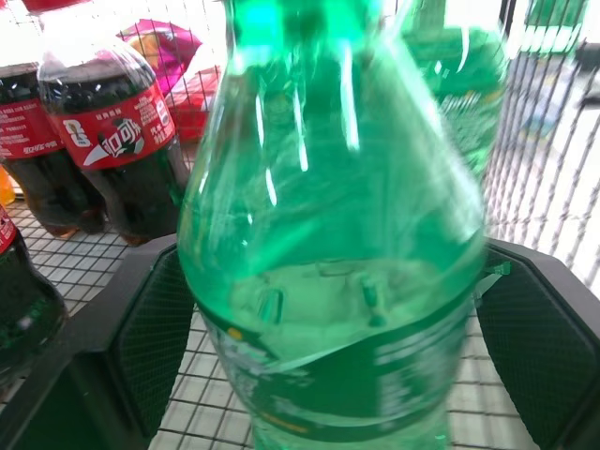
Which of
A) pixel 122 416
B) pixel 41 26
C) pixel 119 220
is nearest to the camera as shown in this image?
pixel 122 416

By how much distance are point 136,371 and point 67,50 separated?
0.21 m

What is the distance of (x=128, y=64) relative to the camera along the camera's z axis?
0.21 m

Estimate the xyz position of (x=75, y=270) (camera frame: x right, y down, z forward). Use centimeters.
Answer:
(-16.4, 3.4, 27.3)

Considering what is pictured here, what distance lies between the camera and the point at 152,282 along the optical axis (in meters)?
0.07

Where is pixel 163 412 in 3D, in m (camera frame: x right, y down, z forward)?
(-0.025, 0.036, 0.070)

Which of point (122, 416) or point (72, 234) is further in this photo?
point (72, 234)

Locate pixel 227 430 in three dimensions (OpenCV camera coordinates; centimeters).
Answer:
(-3.1, 9.2, 16.5)

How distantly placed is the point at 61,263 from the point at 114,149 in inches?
4.85

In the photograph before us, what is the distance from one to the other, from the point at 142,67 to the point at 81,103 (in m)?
0.04

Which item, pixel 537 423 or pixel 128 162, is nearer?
pixel 537 423

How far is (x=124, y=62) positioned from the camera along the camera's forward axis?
21.4cm

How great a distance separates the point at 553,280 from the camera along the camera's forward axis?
0.07m

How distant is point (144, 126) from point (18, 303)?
0.12m

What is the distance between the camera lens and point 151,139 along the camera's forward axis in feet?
0.75

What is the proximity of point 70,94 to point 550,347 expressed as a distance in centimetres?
23.4

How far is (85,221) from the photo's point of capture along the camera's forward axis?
288mm

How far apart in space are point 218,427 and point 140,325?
0.13 m

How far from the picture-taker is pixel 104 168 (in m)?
0.22

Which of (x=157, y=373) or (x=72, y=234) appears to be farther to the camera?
(x=72, y=234)

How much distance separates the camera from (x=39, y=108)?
0.755 ft

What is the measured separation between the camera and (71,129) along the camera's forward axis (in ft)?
0.67

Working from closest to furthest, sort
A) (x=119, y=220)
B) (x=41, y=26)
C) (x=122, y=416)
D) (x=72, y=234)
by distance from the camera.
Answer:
(x=122, y=416), (x=41, y=26), (x=119, y=220), (x=72, y=234)
